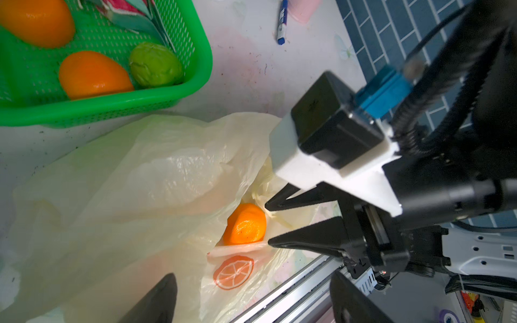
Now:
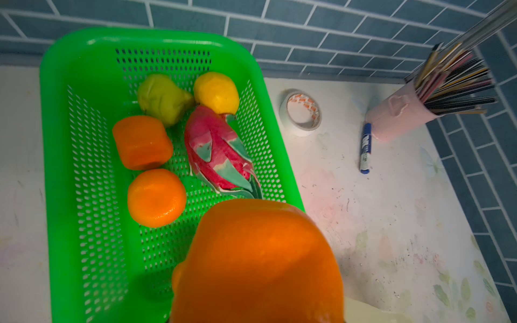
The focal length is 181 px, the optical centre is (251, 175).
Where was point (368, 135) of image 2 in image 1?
[284, 9]
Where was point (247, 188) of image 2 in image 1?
[144, 10]
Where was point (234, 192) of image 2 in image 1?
[131, 18]
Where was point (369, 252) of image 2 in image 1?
[286, 108]
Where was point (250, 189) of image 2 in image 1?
[147, 14]
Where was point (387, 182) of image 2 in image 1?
[303, 56]
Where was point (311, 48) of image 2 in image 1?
out of view
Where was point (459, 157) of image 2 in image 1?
[367, 44]
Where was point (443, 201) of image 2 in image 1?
[353, 79]
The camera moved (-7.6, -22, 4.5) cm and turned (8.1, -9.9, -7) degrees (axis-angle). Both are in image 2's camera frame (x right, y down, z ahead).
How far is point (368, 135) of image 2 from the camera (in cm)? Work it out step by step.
In image 1: (284, 9)
Lens distortion: small, but non-square pixels can throw off triangulation
Estimated depth ≈ 43.8 cm
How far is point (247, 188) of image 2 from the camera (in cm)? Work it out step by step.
In image 1: (144, 10)
Lens distortion: small, but non-square pixels can throw off triangulation
Estimated depth ≈ 27.5 cm
